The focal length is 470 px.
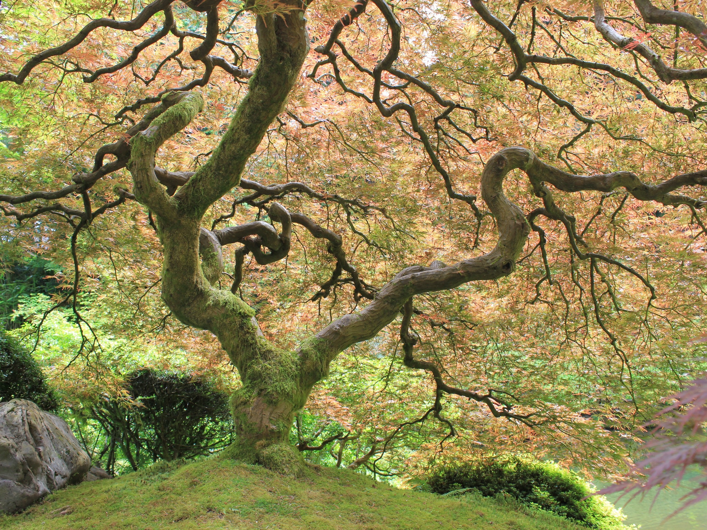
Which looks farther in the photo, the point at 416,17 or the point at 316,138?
the point at 316,138

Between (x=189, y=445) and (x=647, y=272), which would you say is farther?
(x=189, y=445)

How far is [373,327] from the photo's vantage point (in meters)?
3.17

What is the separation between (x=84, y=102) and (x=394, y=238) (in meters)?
3.04

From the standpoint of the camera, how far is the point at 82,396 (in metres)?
4.48

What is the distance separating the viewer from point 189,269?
293 cm

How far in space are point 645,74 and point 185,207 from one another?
4205mm

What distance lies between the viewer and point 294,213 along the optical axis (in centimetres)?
385

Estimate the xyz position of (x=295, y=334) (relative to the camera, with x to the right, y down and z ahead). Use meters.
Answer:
(-0.65, 0.77, 5.13)

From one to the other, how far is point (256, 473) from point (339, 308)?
2.47 m

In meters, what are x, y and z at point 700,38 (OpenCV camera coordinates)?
(1.19, -0.78, 1.64)

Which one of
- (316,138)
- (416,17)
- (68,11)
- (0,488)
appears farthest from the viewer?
(316,138)

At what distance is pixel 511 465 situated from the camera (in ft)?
15.2

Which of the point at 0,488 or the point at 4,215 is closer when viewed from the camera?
the point at 0,488

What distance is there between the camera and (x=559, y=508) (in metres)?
4.24

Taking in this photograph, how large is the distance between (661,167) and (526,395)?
218cm

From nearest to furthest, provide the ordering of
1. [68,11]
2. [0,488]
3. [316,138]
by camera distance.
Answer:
[0,488], [68,11], [316,138]

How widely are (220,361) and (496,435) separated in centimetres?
268

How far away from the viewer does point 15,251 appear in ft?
14.0

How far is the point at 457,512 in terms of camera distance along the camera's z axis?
2813 millimetres

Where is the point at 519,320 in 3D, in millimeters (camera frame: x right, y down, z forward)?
(1571, 522, 4476)

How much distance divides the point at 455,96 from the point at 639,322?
2439mm

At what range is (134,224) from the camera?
438cm
